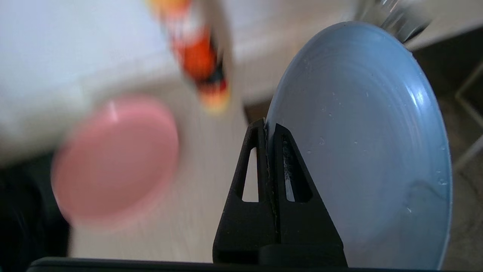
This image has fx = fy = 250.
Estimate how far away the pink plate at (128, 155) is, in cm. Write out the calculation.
True size ~ 21.7 cm
Edge pixels: (61, 212), (173, 118)
Size in pixels = sqrt((173 - 61)**2 + (212 - 118)**2) = 146 px
Distance from the camera = focal length * true size / size in pixels = 250 * 21.7 / 146 = 37.2 cm
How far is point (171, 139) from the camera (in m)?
0.399
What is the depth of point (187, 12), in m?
0.278
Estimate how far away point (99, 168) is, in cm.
40.2
